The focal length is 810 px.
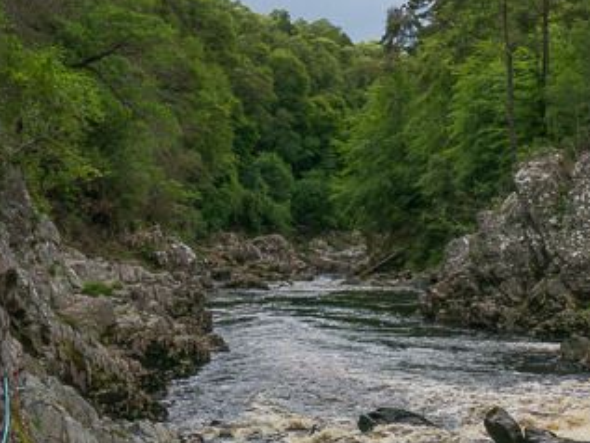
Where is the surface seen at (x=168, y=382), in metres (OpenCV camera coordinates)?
(-3.10, 4.10, 21.23)

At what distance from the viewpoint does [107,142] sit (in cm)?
3687

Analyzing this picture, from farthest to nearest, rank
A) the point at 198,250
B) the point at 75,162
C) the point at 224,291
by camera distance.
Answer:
1. the point at 198,250
2. the point at 224,291
3. the point at 75,162

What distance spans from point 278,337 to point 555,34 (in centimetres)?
2470

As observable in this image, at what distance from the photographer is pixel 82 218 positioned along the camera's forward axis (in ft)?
123

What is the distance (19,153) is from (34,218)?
8.43 feet

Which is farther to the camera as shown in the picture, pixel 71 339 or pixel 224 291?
pixel 224 291

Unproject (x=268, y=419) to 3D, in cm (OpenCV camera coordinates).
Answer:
(-53, 417, 1715)

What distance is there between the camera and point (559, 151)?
34.6m

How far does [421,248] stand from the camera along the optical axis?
49339 millimetres

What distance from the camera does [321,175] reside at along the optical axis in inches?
3159

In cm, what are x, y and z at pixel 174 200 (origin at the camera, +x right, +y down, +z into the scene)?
(-600, -100, 4447)

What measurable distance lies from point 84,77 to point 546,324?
729 inches

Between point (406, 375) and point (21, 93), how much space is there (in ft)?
36.7

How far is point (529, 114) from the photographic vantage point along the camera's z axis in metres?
41.4

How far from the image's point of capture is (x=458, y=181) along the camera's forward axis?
43.3m

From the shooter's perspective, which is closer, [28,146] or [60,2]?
[28,146]

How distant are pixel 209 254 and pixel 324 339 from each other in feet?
95.5

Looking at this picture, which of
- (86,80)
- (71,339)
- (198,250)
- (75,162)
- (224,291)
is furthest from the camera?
(198,250)

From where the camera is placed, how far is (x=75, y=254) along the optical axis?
98.5 ft

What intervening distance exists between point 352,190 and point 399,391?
35.8 meters

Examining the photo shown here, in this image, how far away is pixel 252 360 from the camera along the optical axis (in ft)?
79.3

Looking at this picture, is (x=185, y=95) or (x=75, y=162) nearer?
(x=75, y=162)
